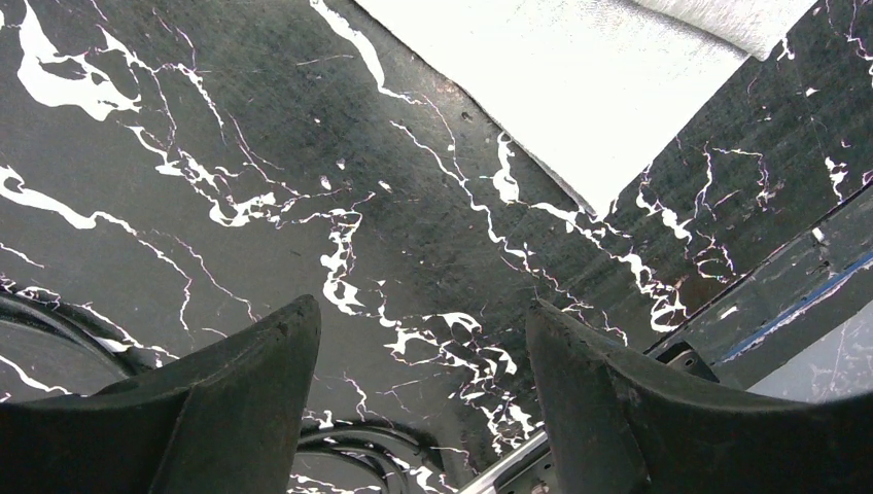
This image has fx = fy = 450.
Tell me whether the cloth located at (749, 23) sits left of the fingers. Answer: No.
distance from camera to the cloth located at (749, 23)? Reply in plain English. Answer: The image puts the cloth located at (749, 23) at a depth of 20.1 cm.
